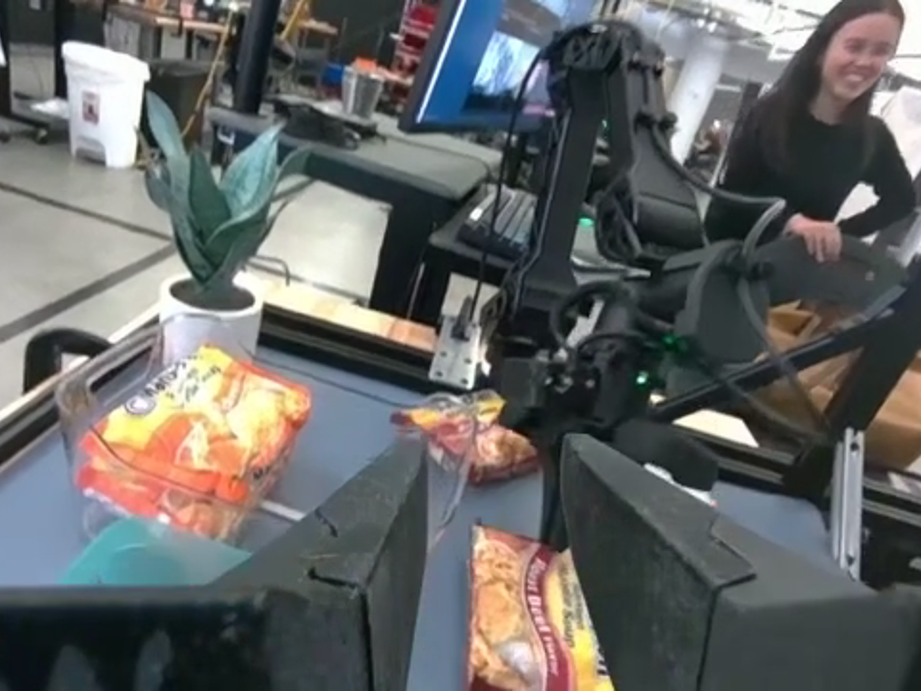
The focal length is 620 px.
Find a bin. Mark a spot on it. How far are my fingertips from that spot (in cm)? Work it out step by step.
Where the fingertips would meet: at (498, 460), depth ≈ 11.0 cm
Bin: at (104, 73), depth ≈ 330.2 cm
Forward = object depth - fingertip depth = 330.2 - 11.0 = 319.2 cm
Right of the fingertips ≈ -181.5 cm
Down from the fingertips ≈ -150.7 cm
Straight-line distance = sqrt(forward^2 + right^2 + down^2) = sqrt(319.2^2 + (-181.5)^2 + (-150.7)^2) = 396.9 cm
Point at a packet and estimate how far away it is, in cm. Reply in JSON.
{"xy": [536, 653], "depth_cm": 38.8}
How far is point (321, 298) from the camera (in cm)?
83.1
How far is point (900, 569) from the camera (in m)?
0.69
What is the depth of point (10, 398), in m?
1.70
